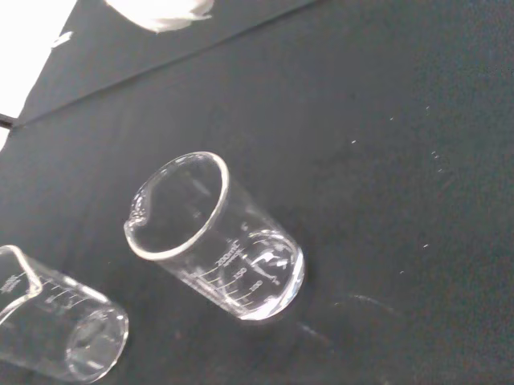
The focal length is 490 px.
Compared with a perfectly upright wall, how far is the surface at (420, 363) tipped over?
90 degrees
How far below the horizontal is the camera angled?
43 degrees
